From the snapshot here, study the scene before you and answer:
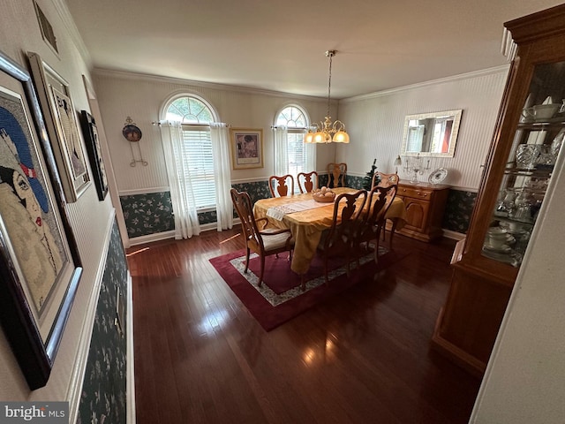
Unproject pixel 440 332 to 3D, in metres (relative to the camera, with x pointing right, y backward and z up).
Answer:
(1.18, -1.69, -0.90)

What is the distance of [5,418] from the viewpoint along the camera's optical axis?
1.33 feet

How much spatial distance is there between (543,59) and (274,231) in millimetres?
2067

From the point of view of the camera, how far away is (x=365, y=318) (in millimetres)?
2012

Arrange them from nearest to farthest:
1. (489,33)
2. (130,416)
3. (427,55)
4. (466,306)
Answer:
(130,416) < (466,306) < (489,33) < (427,55)

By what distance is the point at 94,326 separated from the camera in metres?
0.94

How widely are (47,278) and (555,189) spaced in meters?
1.32

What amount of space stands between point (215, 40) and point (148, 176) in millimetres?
2205

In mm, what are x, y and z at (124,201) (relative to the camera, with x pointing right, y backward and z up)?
(-2303, -3293, 148)

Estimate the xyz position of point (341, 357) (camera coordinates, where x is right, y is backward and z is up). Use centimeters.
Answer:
(43, -166, -106)

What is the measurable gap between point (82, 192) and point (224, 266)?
1851 millimetres

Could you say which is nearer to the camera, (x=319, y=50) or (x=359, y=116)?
(x=319, y=50)

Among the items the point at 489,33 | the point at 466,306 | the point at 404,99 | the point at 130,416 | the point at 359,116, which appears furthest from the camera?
the point at 359,116

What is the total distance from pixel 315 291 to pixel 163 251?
230 cm

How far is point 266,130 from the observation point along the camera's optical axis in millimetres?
4250

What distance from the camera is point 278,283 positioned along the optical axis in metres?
2.47

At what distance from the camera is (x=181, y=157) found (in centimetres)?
352

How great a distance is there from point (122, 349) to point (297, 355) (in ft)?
3.83

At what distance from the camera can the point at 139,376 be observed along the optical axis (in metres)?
1.53

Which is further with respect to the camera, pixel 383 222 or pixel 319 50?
pixel 383 222

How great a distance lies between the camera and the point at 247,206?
81.8 inches

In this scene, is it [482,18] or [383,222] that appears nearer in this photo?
[482,18]

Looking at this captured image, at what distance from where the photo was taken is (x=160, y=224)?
12.0ft
